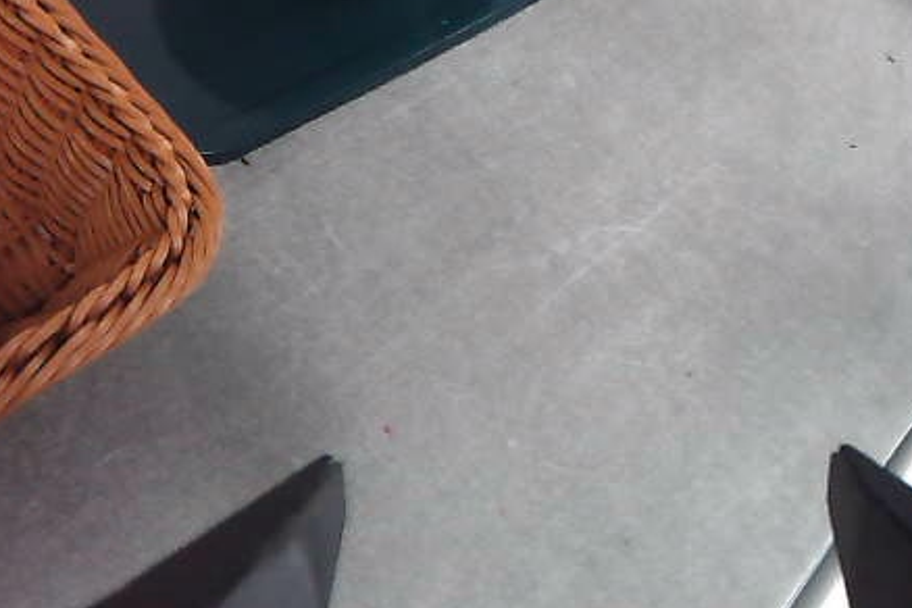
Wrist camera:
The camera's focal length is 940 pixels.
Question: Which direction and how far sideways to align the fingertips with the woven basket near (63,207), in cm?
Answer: It comes to 16.1 centimeters to the left.

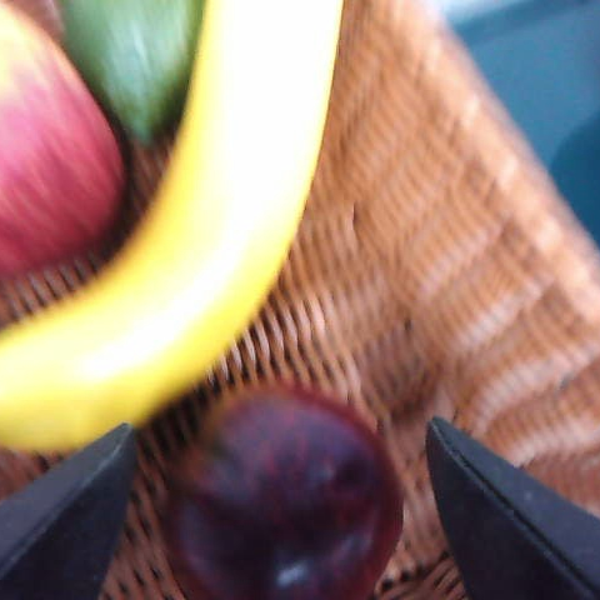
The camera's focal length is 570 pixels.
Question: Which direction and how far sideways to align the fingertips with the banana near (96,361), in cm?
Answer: It comes to 4.8 centimeters to the left.

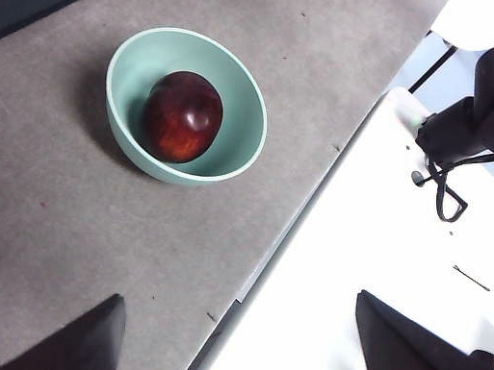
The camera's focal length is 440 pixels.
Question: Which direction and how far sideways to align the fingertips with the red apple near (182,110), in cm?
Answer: It comes to 4.2 centimeters to the left.

